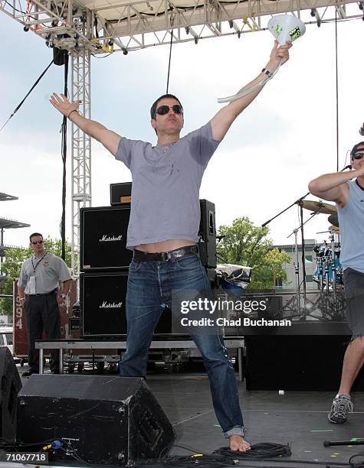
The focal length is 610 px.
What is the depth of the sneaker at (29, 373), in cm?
680.9
